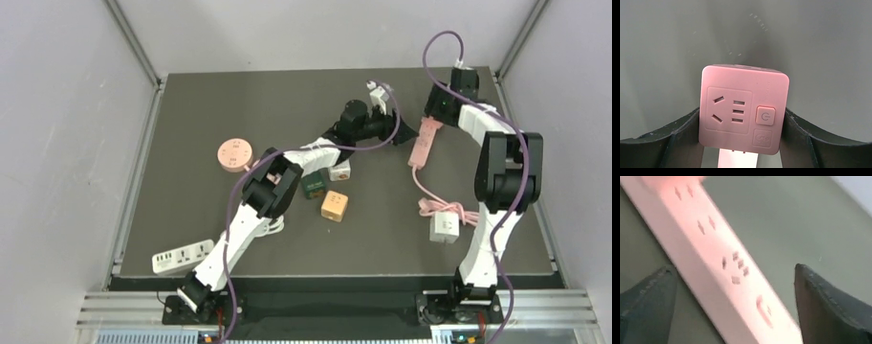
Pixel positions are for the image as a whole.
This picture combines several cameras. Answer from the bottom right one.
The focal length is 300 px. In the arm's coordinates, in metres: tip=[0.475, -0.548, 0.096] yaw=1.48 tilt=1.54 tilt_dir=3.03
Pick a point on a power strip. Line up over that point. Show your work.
Power strip: pixel (713, 243)
Where the gripper would land: (678, 315)
Error right in the image: about 0.004 m
Error up in the image: about 0.036 m
Image right, in the arm's axes = (cos(yaw), sin(yaw)) = (cos(1.48), sin(1.48)) = (0.091, 0.996)
Image up, in the arm's axes = (-sin(yaw), cos(yaw)) = (-0.996, 0.091)
Move = error right * image right + error up * image up = 0.004 * (0.091, 0.996) + 0.036 * (-0.996, 0.091) = (-0.035, 0.007) m
Target = tip + move = (0.475, -0.548) + (-0.035, 0.007) = (0.440, -0.541) m
Length of the move = sqrt((-0.035)^2 + 0.007^2) = 0.036 m
Already lined up (within 0.02 m)? 0.036 >= 0.02, so no
